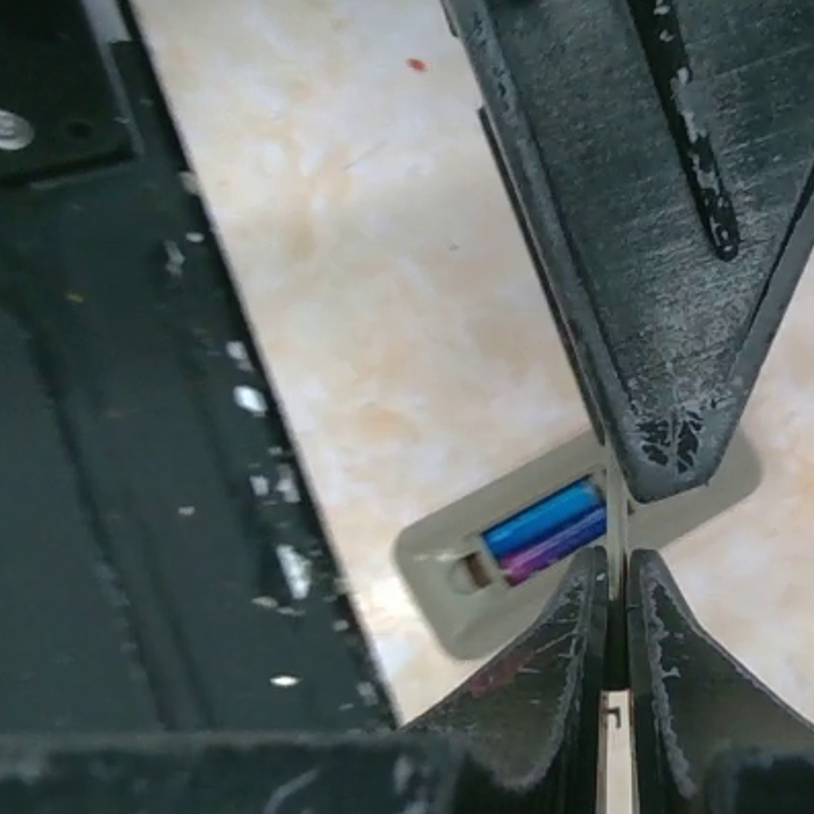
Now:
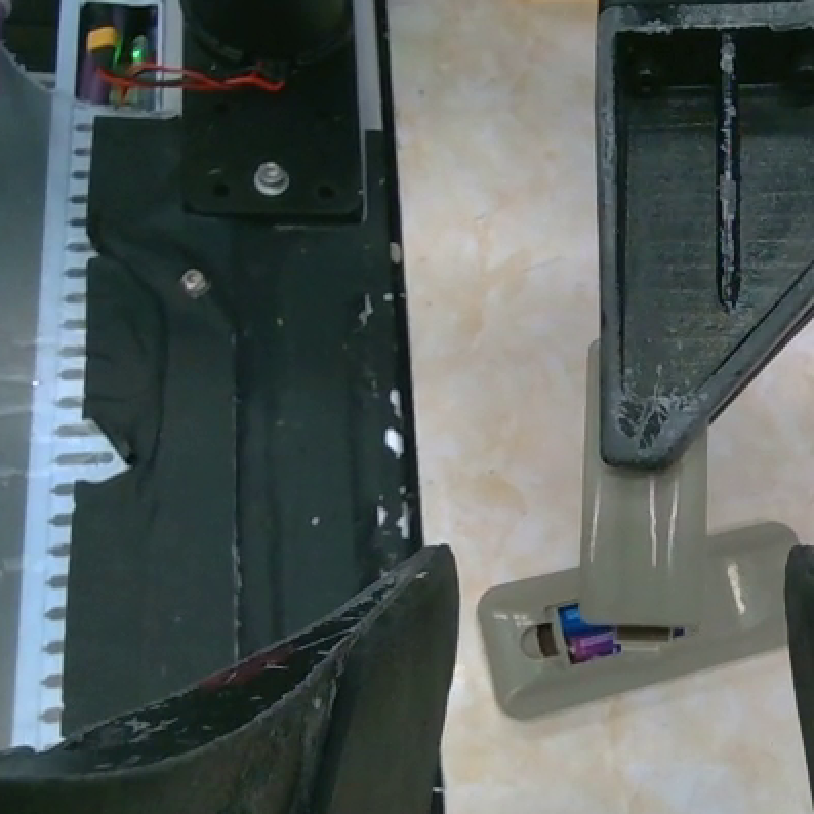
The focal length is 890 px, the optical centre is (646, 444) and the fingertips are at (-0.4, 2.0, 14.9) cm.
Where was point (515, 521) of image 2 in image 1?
[410, 452]
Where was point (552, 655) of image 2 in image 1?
[487, 584]
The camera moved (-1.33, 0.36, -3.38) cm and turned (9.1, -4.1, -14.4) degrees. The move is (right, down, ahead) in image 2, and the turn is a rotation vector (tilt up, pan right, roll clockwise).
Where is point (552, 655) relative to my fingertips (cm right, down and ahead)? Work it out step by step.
Same point in image 1: (487, 584)
Lens distortion: small
Corrected for the turn = (487, 584) rotated by (-9.1, 4.1, 14.4) degrees = (499, 692)
Shift in x = 499 - 552 = -53 px
Pixels from centre = 499 - 646 = -147 px
Depth = (focal length × move right - pixels from centre × move ahead) / shift = (890 × (-1.33) - (-147) × (-3.38)) / (-53) = (-1183.7 - 496.86) / (-53) = -1680.56 / (-53) = 31.7 cm
Right of the camera = (x - centre x) × depth / focal length = (552 - 646) × 31.7 / 890 = -3.3 cm
Down from the camera = (y - centre y) × depth / focal length = (655 - 444) × 31.7 / 890 = 7.5 cm
Offset = (right, down, depth) - fingertips = (-3.3, 7.5, 31.7) - (-0.4, 2.0, 14.9) = (-2.9, 5.5, 16.8) cm
Between the fingers? no
